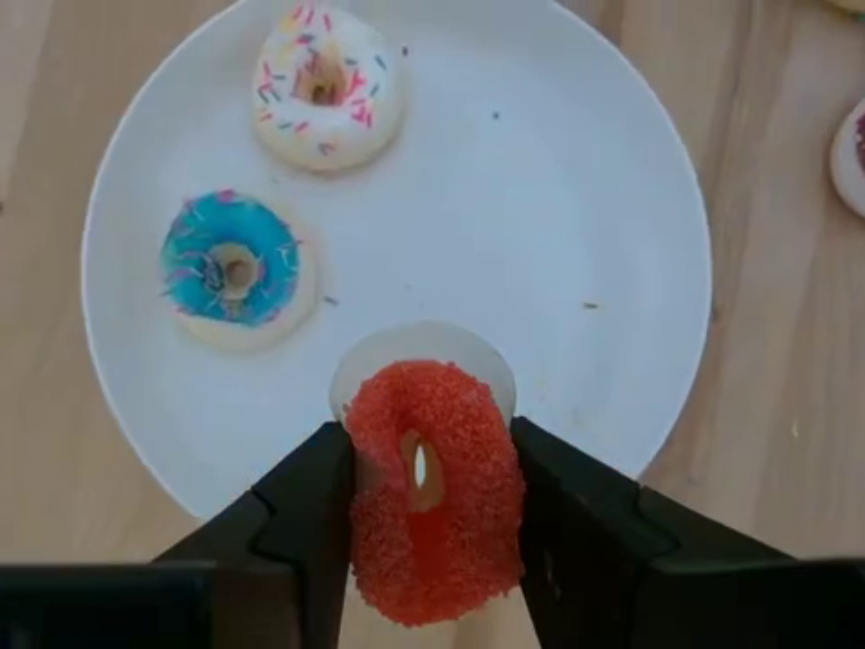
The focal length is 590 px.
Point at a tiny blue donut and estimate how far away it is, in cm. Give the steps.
Location: (238, 262)
Opposite edges: (170, 231), (304, 316)
Apparent size = √((304 − 170)² + (316 − 231)²) = 159 px
Real size ≈ 5.0 cm
Depth = focal length × real size ÷ apparent size = 590 × 5.0 ÷ 159 = 18.6 cm
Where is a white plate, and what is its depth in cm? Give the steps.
Location: (518, 222)
Opposite edges: (84, 272), (703, 212)
Apparent size = √((703 − 84)² + (272 − 212)²) = 622 px
Real size ≈ 20.5 cm
Depth = focal length × real size ÷ apparent size = 590 × 20.5 ÷ 622 = 19.4 cm
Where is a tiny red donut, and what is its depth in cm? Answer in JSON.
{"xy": [435, 530], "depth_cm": 8.7}
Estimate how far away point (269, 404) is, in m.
0.208
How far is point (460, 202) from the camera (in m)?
0.210
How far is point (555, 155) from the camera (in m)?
0.211
